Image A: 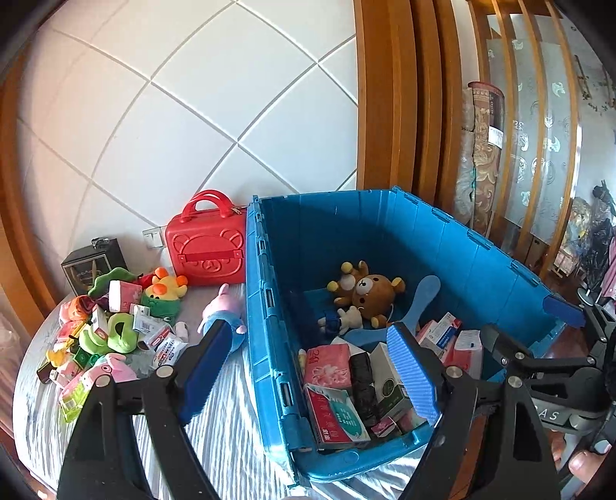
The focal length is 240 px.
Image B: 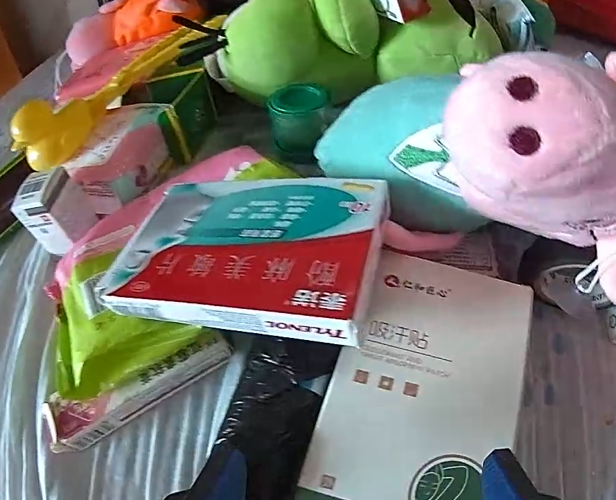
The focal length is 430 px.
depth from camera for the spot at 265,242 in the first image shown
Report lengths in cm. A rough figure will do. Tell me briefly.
The depth is 34 centimetres.
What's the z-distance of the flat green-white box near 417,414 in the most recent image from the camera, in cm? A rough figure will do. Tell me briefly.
About 14 centimetres.
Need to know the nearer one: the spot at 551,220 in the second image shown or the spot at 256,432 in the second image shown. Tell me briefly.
The spot at 551,220 in the second image shown, I think.
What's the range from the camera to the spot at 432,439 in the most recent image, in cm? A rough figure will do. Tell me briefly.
13 centimetres or so.
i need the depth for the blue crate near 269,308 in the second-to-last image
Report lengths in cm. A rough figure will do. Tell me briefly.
Somewhere near 22 centimetres.
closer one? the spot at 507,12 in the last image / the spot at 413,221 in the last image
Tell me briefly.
The spot at 413,221 in the last image.
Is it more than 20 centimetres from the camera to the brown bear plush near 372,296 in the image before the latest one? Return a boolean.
true
